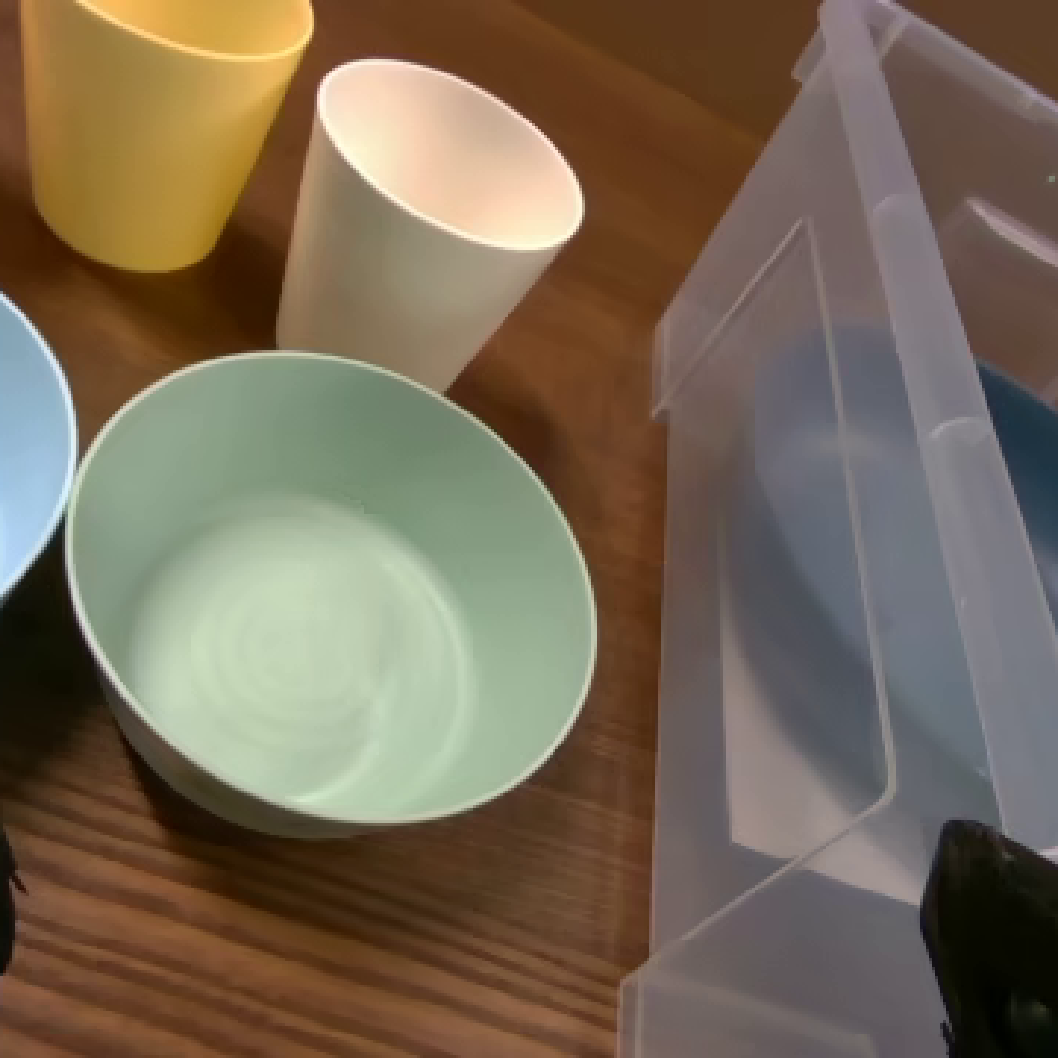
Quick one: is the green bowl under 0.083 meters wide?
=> No.
